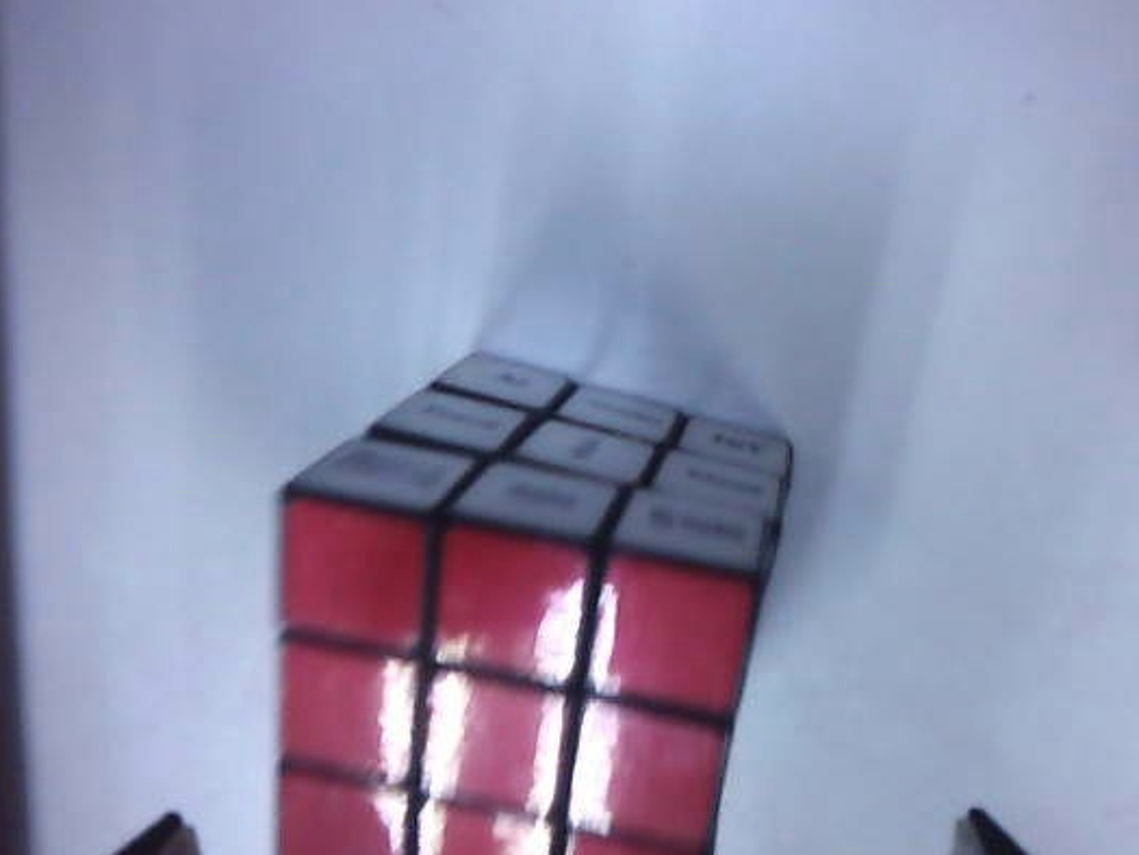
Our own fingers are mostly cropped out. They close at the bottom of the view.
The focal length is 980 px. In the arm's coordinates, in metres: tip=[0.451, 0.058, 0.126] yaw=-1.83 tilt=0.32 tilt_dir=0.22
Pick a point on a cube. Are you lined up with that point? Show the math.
Cube: at (521, 571)
Where the gripper would land: (627, 700)
Error right in the picture ≈ -0.013 m
Error up in the picture ≈ 0.016 m
Picture right, in the arm's axes = (cos(yaw), sin(yaw)) = (cos(-1.83), sin(-1.83)) = (-0.256, -0.967)
Picture up, in the arm's axes = (-sin(yaw), cos(yaw)) = (0.967, -0.256)
Move = error right × picture right + error up × picture up = -0.013 × (-0.256, -0.967) + 0.016 × (0.967, -0.256) = (0.019, 0.008) m
Goal = tip + move = (0.451, 0.058) + (0.019, 0.008) = (0.470, 0.066) m
Length of the move = √(0.019² + 0.008²) = 0.021 m
Lined up (within 0.02 m)? 0.021 ≥ 0.02, so no
